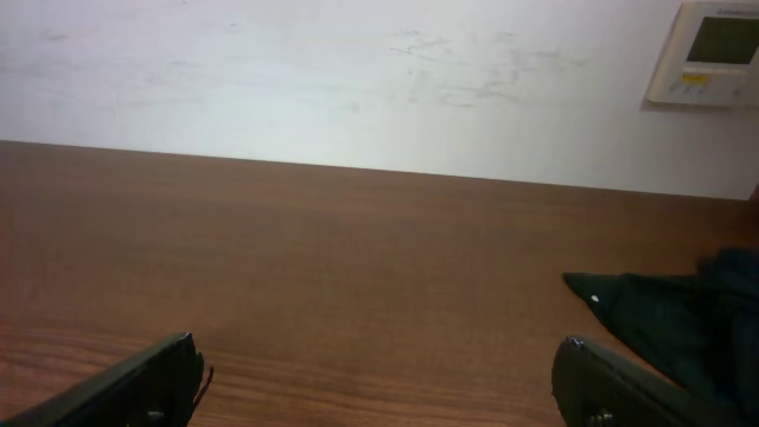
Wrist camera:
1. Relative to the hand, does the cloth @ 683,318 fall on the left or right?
Right
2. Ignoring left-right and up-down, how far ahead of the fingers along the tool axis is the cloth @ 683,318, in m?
~0.202 m
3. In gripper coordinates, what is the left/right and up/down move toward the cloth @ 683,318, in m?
0.275 m right / 0.158 m down
